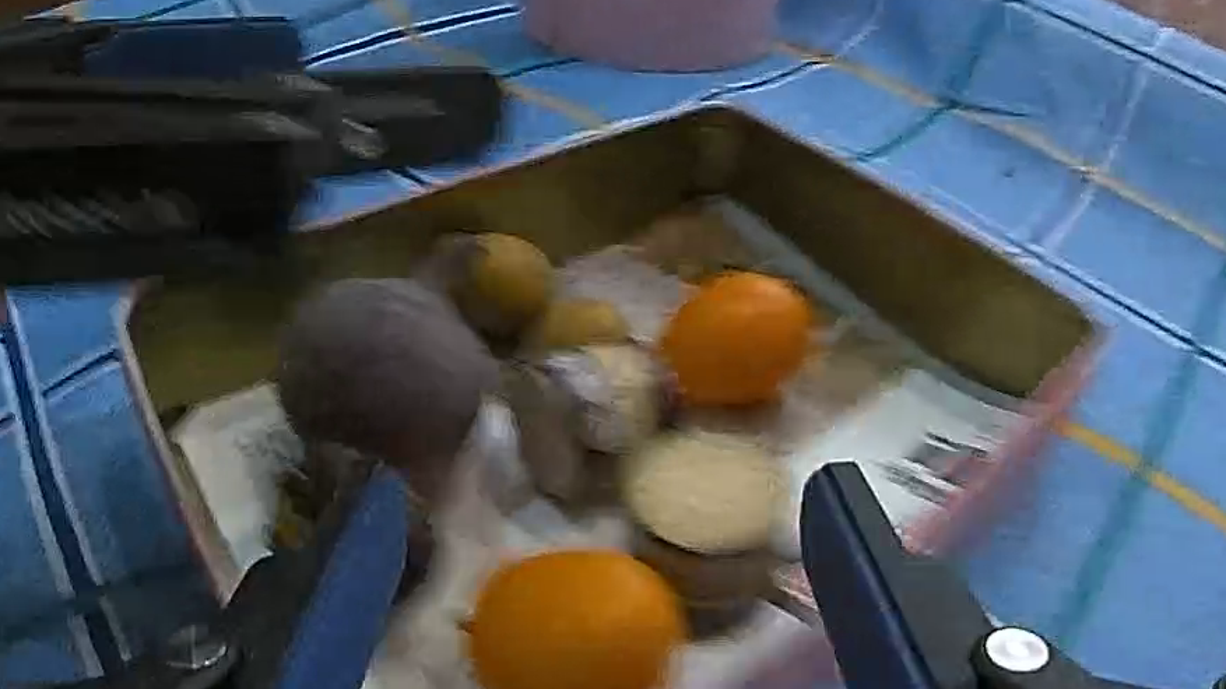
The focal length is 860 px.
I'm about to grab the orange near [740, 331]. How wide is it?

3.8 centimetres

